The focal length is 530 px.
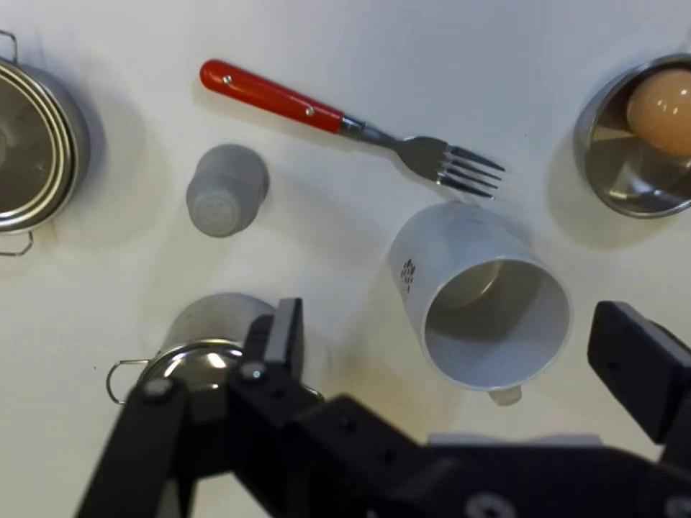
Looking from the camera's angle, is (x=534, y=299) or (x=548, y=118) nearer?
(x=534, y=299)

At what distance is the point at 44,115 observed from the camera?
0.29 m

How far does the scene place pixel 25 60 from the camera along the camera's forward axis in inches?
12.07

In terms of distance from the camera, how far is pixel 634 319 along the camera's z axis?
0.14m

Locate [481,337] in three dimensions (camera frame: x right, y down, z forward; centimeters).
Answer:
(8.4, 4.8, 32.5)

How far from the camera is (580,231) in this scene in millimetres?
361

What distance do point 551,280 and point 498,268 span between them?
78 mm

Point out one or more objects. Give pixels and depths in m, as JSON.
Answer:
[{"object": "egg", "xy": [679, 114], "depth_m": 0.293}, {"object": "fork", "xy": [350, 127], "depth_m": 0.321}, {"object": "pan", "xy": [640, 187], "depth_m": 0.335}]

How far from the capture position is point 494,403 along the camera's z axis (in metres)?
0.41

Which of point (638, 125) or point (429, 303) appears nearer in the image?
point (429, 303)

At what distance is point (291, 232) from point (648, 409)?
0.828 feet

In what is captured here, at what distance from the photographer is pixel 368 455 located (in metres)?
0.08

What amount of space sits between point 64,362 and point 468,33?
35.0 cm

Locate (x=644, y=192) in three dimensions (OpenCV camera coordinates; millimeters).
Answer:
(190, -42, 336)

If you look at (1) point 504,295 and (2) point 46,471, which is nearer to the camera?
(1) point 504,295

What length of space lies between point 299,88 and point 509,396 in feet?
0.86

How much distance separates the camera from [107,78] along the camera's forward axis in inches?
12.28

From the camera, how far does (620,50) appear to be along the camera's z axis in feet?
1.04
